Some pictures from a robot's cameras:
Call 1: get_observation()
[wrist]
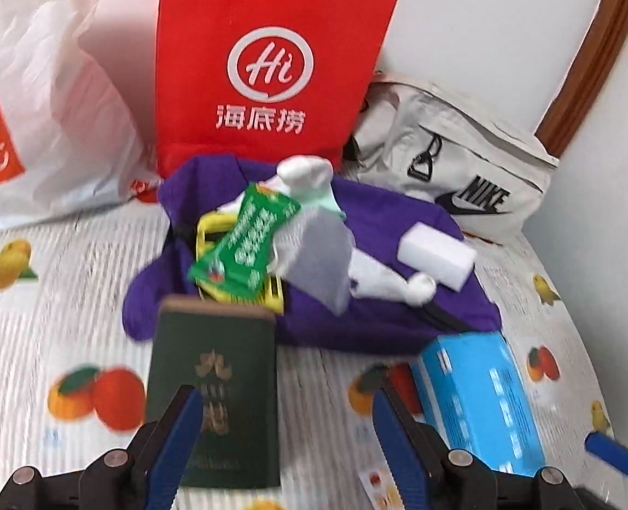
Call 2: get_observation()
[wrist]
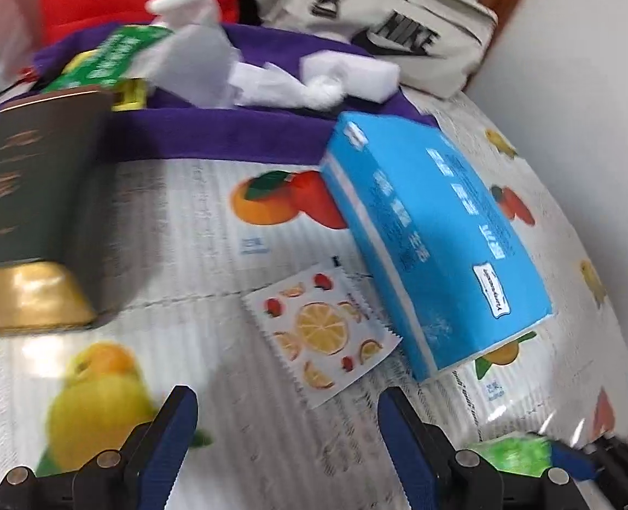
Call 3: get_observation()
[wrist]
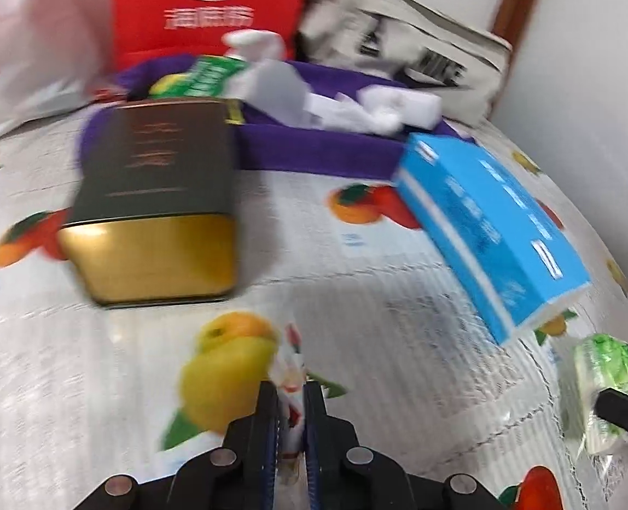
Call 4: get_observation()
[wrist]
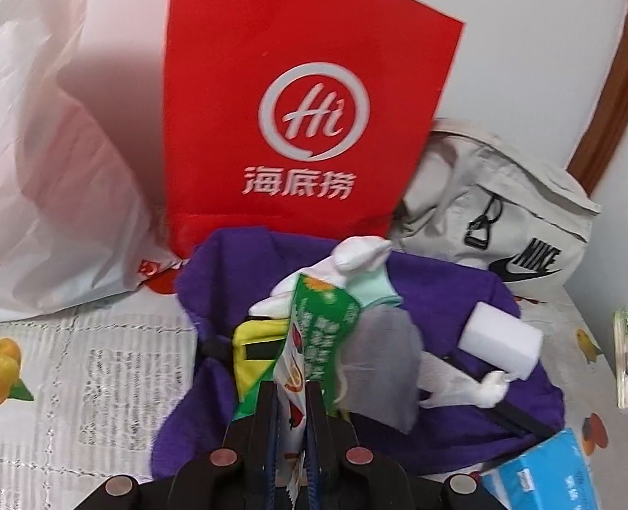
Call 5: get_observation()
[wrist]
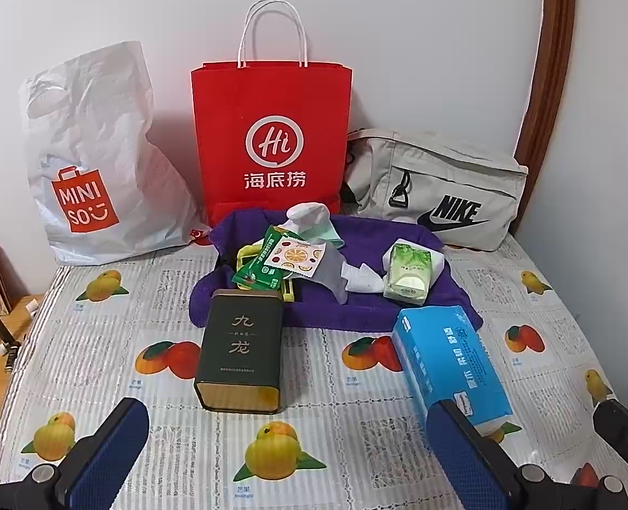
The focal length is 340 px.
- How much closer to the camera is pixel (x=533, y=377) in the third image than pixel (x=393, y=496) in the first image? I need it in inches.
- 1.1in
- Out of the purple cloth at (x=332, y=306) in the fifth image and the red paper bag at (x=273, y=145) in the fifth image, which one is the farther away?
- the red paper bag
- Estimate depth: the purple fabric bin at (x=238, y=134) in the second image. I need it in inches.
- 8.1in
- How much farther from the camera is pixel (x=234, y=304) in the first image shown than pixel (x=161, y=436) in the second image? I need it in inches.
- 5.5in
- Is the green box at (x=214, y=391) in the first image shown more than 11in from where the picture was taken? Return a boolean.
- false
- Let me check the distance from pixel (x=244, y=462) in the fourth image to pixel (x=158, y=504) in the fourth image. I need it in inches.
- 0.9in
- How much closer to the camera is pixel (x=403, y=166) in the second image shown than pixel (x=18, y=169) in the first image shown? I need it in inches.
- 1.1in
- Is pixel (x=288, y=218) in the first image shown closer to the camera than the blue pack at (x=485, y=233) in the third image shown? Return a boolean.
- false
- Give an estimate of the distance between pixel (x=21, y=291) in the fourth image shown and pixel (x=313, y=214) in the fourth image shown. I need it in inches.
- 10.1in
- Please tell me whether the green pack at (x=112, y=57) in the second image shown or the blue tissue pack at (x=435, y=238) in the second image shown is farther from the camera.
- the green pack
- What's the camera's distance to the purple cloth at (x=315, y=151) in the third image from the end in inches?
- 9.9in
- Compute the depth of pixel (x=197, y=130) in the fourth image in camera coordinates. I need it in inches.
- 9.1in
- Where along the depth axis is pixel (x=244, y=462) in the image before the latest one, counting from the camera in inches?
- 2.6in
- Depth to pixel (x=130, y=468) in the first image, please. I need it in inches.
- 2.4in
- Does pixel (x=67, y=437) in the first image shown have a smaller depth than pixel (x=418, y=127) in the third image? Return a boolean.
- true
